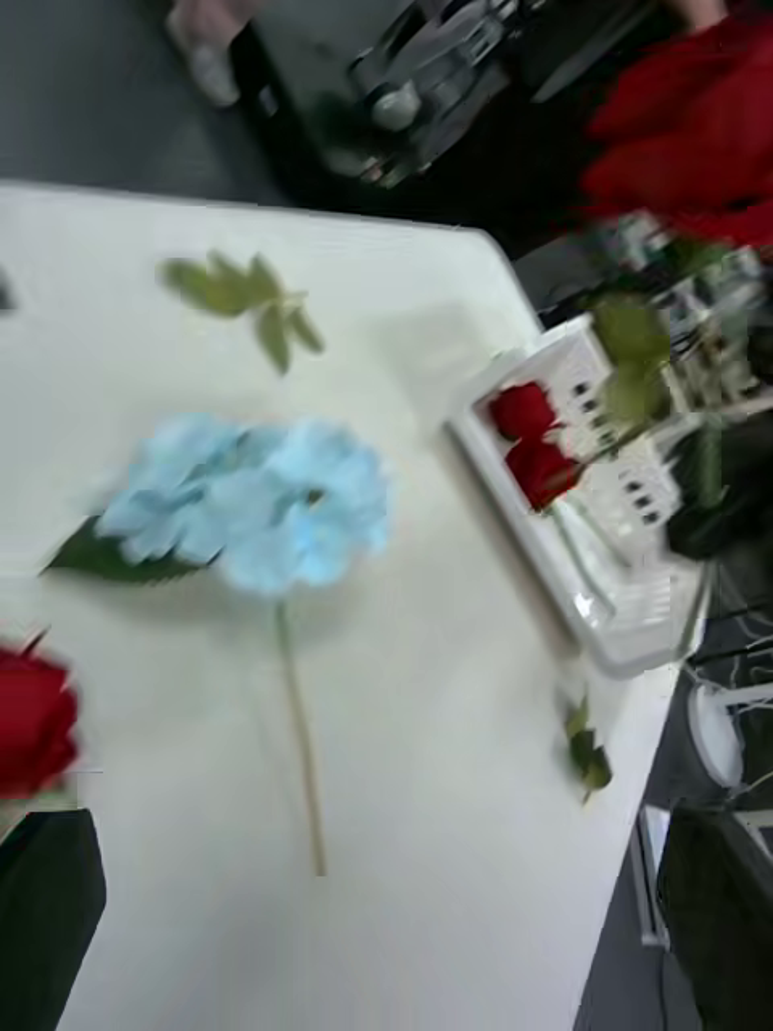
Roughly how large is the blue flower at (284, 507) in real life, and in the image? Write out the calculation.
Actual size ≈ 14.9 cm
Opposite edges: (113, 498), (388, 514)
Apparent size = √((388 - 113)² + (514 - 498)²) = 275 px
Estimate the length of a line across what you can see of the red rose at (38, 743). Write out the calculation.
Actual size ≈ 5.1 cm
Opposite edges: (38, 658), (38, 791)
Apparent size = 791 - 658 = 133 px
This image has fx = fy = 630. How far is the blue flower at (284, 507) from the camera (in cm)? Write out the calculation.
Distance from the camera = focal length × actual size / apparent size = 630 × 14.9 / 275 = 34.1 cm
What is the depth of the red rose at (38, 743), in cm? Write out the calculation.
Distance from the camera = focal length × actual size / apparent size = 630 × 5.1 / 133 = 24.2 cm
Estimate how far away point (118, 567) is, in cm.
33.4
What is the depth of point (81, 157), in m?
1.496
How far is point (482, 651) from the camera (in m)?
0.585
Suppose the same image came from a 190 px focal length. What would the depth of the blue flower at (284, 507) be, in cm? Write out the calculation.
Distance from the camera = focal length × actual size / apparent size = 190 × 14.9 / 275 = 10.3 cm
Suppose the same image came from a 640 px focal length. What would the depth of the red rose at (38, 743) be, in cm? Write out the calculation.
Distance from the camera = focal length × actual size / apparent size = 640 × 5.1 / 133 = 24.5 cm
